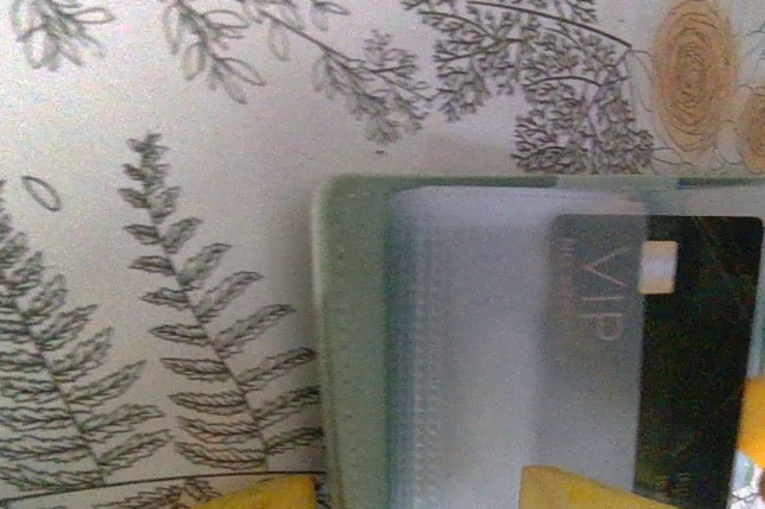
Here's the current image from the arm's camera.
1. If I crop the image to keep only what lies right of the gripper, will the dark credit card seen at x=697, y=367 still be in the crop?
yes
2. After giving the photo a quarter turn to the left, is the gripper below or above the dark credit card seen at x=697, y=367?
below
